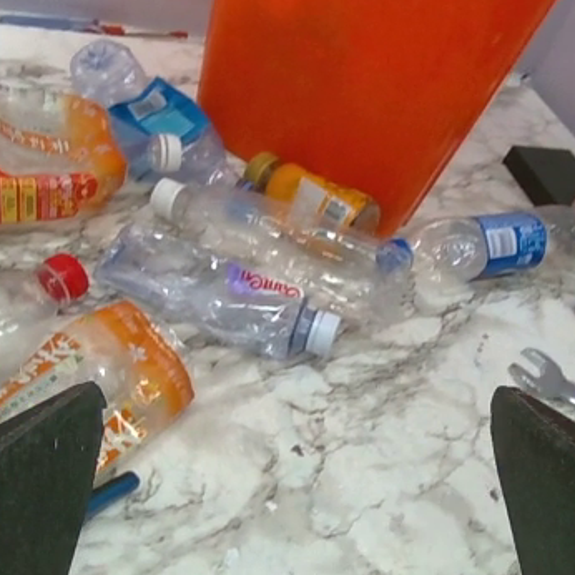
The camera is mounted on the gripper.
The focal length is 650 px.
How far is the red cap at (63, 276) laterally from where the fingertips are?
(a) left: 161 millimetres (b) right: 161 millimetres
a

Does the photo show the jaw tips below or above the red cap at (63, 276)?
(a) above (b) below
b

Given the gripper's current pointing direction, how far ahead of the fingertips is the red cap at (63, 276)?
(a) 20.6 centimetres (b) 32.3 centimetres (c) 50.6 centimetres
a

